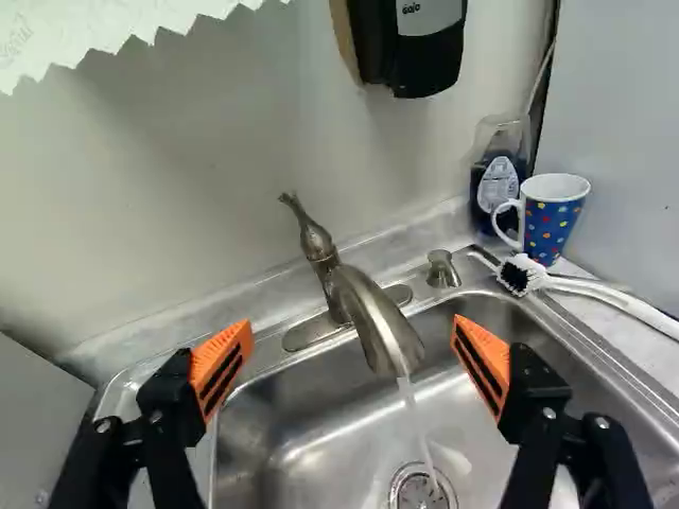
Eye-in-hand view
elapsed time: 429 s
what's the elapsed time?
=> The elapsed time is 429 s.
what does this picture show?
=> A gripper with orange fingertips held over a metal sink with the water running.
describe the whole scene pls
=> A stainless steel sink with a brushed metal faucet running water, seen between two orange-tipped gripper fingers. A spotted mug, a white-handled brush and a bottle of dark blue liquid sit near the right corner. A black and grey dispenser is mounted on the wall above.
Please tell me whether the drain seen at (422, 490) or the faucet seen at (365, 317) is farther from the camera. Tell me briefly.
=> Looks like the drain.
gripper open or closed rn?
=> It's open.
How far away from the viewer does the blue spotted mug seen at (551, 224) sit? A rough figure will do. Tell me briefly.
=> 15 in from the camera.
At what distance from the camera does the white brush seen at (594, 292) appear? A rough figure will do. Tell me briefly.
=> Somewhere near 15 in.
